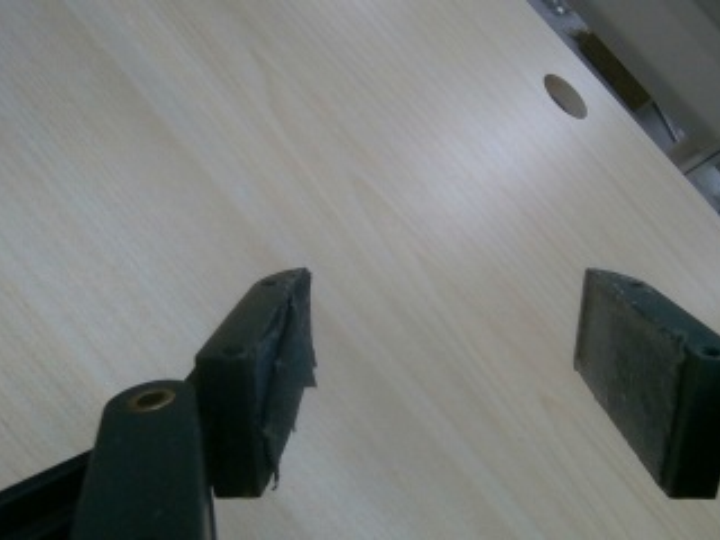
Query: Estimate the distance that separates the surface at 275,86 and the surface at 289,257. Give it in mm. No need to be exact.
Result: 101 millimeters
Query: Can you tell how far the surface at 66,111 is from the camera? Give it in mm. No need to be exact.
Result: 201 millimeters
Query: Which is closer to where the photo was taken from, the surface at 338,59 or the surface at 149,111?
Result: The surface at 149,111
